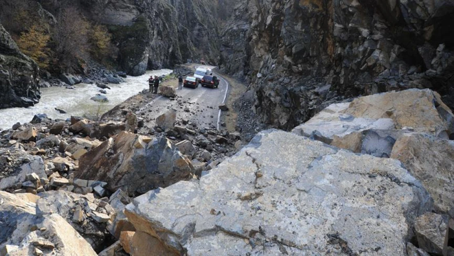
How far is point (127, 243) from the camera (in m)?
4.355
